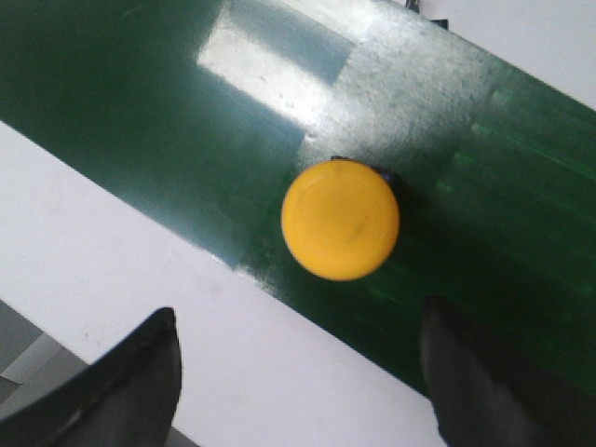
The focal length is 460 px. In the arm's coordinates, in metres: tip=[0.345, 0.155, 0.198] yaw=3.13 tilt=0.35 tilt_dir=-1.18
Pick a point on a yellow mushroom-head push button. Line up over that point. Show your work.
Yellow mushroom-head push button: pixel (340, 213)
Spot straight below the gripper: (336, 269)
Offset right in the picture: about 0.008 m
Offset up in the picture: about 0.030 m
Picture right, in the arm's axes = (cos(yaw), sin(yaw)) = (cos(3.13), sin(3.13)) = (-1.000, 0.012)
Picture up, in the arm's axes = (-sin(yaw), cos(yaw)) = (-0.012, -1.000)
Move = offset right * picture right + offset up * picture up = 0.008 * (-1.000, 0.012) + 0.030 * (-0.012, -1.000) = (-0.008, -0.030) m
Target = tip + move = (0.345, 0.155) + (-0.008, -0.030) = (0.337, 0.125) m
Distance to move = sqrt((-0.008)^2 + (-0.030)^2) = 0.031 m
Already lined up (within 0.02 m)? 0.031 >= 0.02, so no
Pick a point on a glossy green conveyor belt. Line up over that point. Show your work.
Glossy green conveyor belt: pixel (121, 86)
Spot straight below the gripper: (336, 269)
Offset right in the picture: about -0.108 m
Offset up in the picture: about 0.095 m
Picture right, in the arm's axes = (cos(yaw), sin(yaw)) = (cos(3.13), sin(3.13)) = (-1.000, 0.012)
Picture up, in the arm's axes = (-sin(yaw), cos(yaw)) = (-0.012, -1.000)
Move = offset right * picture right + offset up * picture up = -0.108 * (-1.000, 0.012) + 0.095 * (-0.012, -1.000) = (0.107, -0.096) m
Target = tip + move = (0.345, 0.155) + (0.107, -0.096) = (0.452, 0.059) m
Distance to move = sqrt(0.107^2 + (-0.096)^2) = 0.144 m
Already lined up (within 0.02 m)? 0.144 >= 0.02, so no
